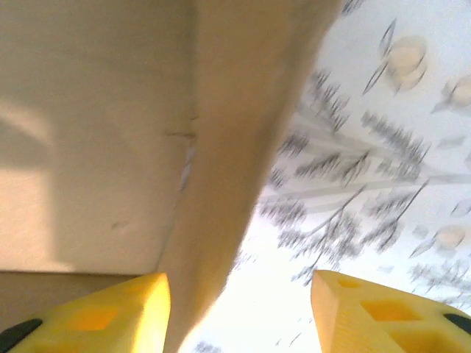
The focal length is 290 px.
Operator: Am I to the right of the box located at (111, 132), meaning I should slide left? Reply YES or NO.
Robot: YES.
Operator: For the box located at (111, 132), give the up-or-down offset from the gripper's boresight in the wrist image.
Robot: 3.9 centimeters up.
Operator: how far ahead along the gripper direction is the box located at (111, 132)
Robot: 4.3 centimeters.
